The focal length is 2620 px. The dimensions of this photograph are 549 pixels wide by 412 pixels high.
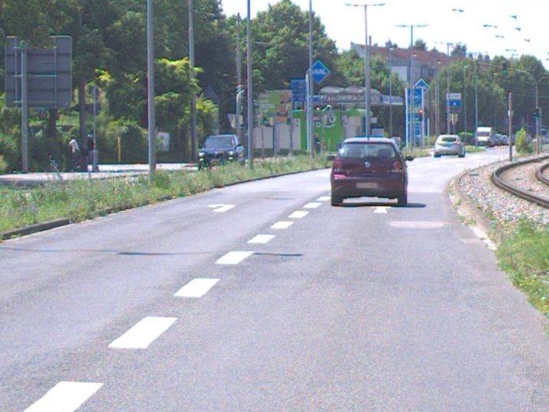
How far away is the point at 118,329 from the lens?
20404 millimetres

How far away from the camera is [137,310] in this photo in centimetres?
2233

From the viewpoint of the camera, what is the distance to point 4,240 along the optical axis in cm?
3538

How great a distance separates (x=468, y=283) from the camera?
27.2 metres

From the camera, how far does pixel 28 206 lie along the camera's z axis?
40.3 meters

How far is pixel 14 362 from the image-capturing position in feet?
58.0

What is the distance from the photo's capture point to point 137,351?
18.2 m

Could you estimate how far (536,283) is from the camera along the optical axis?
86.7 ft
